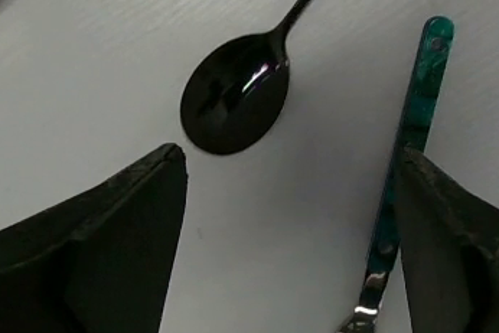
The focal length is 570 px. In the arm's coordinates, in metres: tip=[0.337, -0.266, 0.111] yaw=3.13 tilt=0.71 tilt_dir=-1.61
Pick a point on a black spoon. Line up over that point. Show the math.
Black spoon: at (234, 97)
Spot straight below the gripper: (293, 92)
Gap right in the picture ≈ -0.023 m
Gap up in the picture ≈ 0.002 m
Picture right, in the arm's axes = (cos(yaw), sin(yaw)) = (cos(3.13), sin(3.13)) = (-1.000, 0.012)
Picture up, in the arm's axes = (-sin(yaw), cos(yaw)) = (-0.012, -1.000)
Move = gap right × picture right + gap up × picture up = -0.023 × (-1.000, 0.012) + 0.002 × (-0.012, -1.000) = (0.023, -0.002) m
New position = tip + move = (0.337, -0.266) + (0.023, -0.002) = (0.360, -0.268) m
Length of the move = √(0.023² + (-0.002)²) = 0.023 m
Lined up before the move (within 0.02 m)? 0.023 ≥ 0.02, so no
